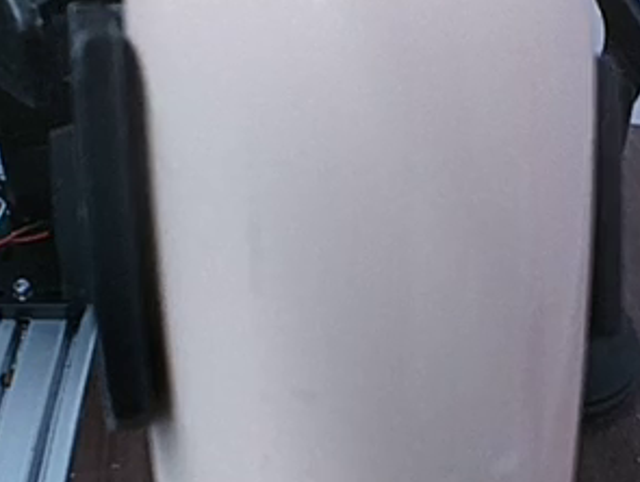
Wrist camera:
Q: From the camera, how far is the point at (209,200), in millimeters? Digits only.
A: 48
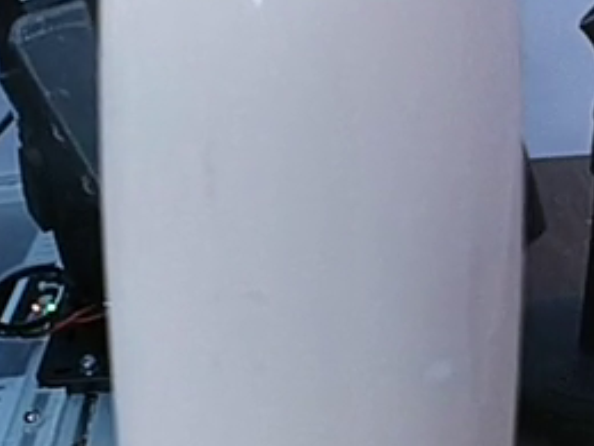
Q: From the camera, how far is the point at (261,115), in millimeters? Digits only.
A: 47
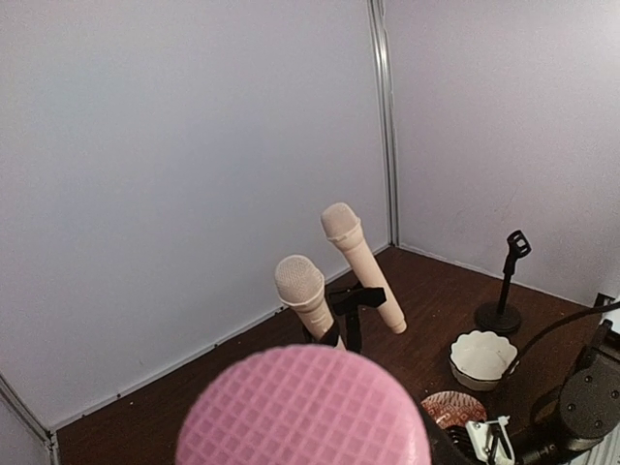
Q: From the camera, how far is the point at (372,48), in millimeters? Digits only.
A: 889
